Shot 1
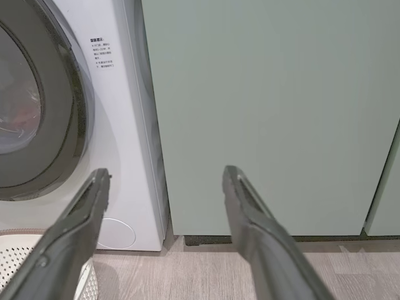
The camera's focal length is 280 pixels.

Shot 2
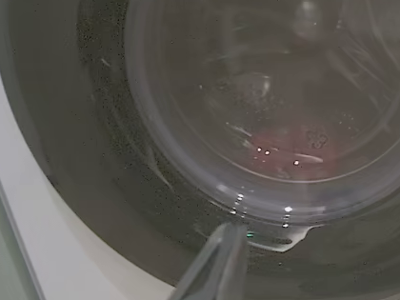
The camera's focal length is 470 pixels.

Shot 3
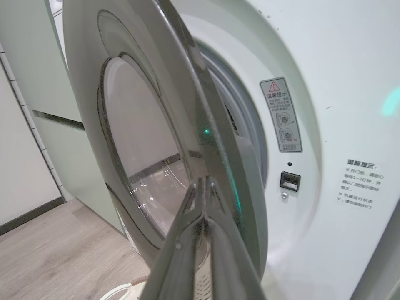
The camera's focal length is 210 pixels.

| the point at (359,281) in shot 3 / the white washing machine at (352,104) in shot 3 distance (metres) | 0.199 |
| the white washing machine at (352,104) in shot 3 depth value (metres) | 0.162 |
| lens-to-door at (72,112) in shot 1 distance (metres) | 0.446 |
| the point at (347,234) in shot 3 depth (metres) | 0.205 |
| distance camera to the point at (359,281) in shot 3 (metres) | 0.218 |
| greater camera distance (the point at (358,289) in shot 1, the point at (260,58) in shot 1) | point at (358,289) in shot 1 |
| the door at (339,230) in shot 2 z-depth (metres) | 0.448 |
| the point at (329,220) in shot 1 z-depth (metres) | 0.633 |
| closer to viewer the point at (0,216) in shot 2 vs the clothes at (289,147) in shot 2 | clothes at (289,147) in shot 2 |
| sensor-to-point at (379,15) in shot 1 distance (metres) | 0.413 |
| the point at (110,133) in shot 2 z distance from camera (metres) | 0.467 |
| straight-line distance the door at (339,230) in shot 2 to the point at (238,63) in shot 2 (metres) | 0.187 |
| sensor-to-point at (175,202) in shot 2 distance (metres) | 0.490 |
